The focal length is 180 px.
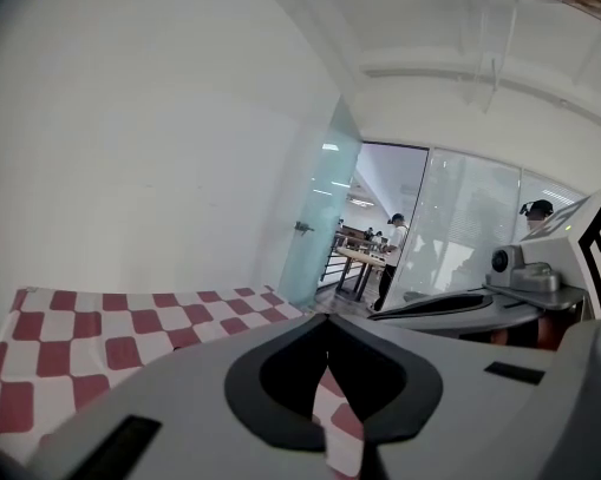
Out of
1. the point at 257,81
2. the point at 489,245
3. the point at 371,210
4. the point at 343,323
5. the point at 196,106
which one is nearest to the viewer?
the point at 343,323

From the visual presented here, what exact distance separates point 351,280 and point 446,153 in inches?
113.17

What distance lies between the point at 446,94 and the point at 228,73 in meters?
2.478

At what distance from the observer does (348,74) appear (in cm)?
179.4

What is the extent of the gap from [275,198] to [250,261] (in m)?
0.533

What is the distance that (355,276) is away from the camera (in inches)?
145.46

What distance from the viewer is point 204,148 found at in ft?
2.860

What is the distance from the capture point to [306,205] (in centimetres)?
162.0

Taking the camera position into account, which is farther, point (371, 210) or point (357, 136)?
point (371, 210)

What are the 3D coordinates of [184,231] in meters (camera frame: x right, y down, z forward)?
(-0.669, -0.040, 0.959)

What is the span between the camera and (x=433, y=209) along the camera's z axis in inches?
63.80

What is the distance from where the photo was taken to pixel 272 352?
0.211 ft

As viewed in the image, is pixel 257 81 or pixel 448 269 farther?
pixel 448 269

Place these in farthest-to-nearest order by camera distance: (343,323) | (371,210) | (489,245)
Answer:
(371,210) > (489,245) > (343,323)

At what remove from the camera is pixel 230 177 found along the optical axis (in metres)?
1.060

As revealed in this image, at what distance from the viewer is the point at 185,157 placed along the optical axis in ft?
2.687

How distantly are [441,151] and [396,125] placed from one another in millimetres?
660

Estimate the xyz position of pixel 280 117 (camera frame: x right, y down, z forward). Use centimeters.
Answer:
(-16.6, -88.1, 112.7)

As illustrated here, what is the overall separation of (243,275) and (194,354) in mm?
1421

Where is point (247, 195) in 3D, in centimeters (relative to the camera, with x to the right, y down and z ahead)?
(-37.0, -30.5, 120.0)

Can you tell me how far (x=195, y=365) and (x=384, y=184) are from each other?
2827 mm

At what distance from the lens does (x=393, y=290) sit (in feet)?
6.091

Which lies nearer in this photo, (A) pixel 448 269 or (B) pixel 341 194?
(A) pixel 448 269
